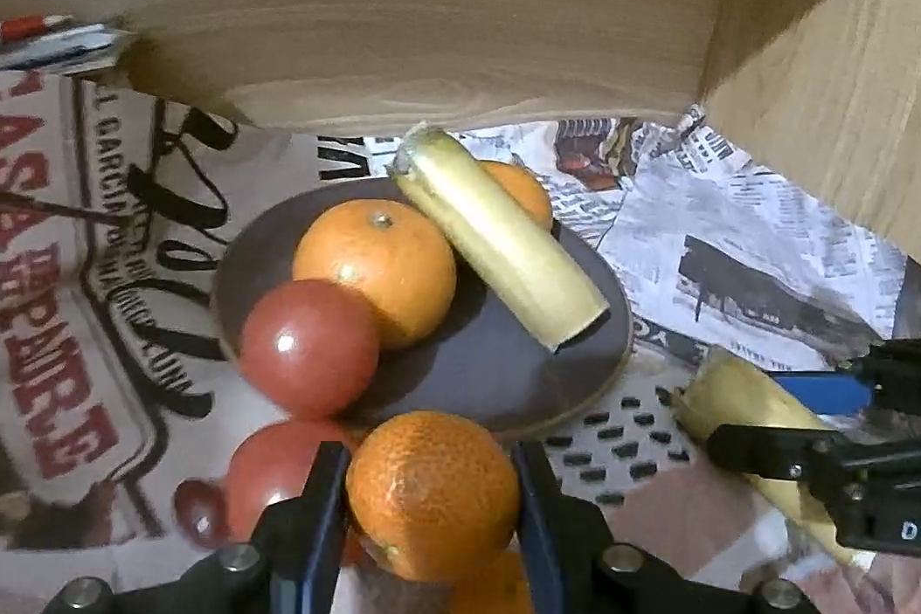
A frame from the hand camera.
From this photo, how wide is the mandarin seen at (430, 483) in mm? Tell me briefly. Answer: roughly 31 millimeters
distance camera the dark plate
Measure in mm. Tell me briefly. Answer: Estimated at 226 millimeters.
